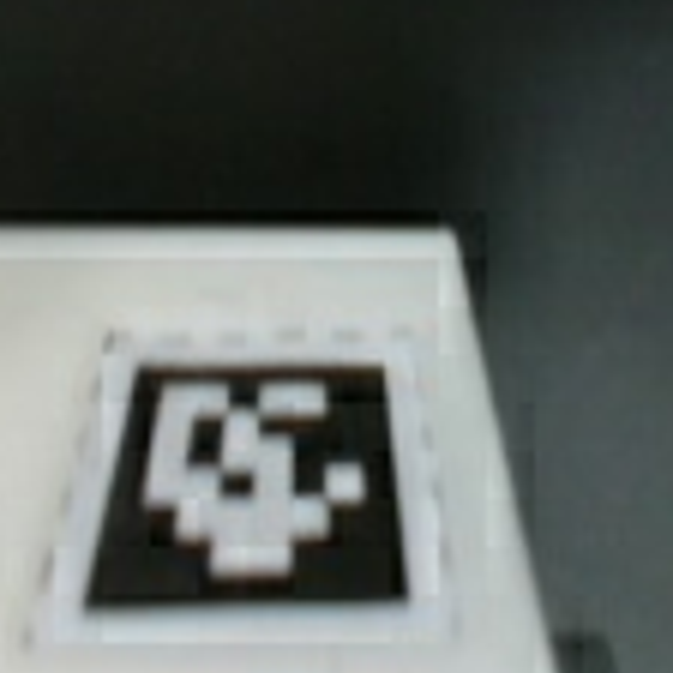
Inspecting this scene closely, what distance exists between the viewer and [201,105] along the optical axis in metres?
0.107

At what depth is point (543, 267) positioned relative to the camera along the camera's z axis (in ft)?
0.359

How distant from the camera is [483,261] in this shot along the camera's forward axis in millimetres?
109

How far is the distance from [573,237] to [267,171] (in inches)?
1.40

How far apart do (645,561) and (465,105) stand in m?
0.039

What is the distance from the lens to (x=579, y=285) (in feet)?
0.360

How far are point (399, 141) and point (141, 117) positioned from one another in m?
0.029

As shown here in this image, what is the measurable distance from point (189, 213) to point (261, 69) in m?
0.013

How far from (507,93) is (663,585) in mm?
40

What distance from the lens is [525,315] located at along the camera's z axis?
111 millimetres

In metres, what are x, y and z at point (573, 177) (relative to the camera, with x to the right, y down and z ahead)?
(0.027, -0.010, 0.107)

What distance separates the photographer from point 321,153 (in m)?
0.107

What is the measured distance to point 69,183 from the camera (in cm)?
10.9

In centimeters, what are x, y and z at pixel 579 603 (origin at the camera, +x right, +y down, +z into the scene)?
(3.0, 1.8, 11.8)

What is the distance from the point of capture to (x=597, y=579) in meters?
0.117

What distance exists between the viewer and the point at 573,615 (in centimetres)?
11.8

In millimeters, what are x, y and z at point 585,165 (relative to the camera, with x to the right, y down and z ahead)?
(28, -11, 107)
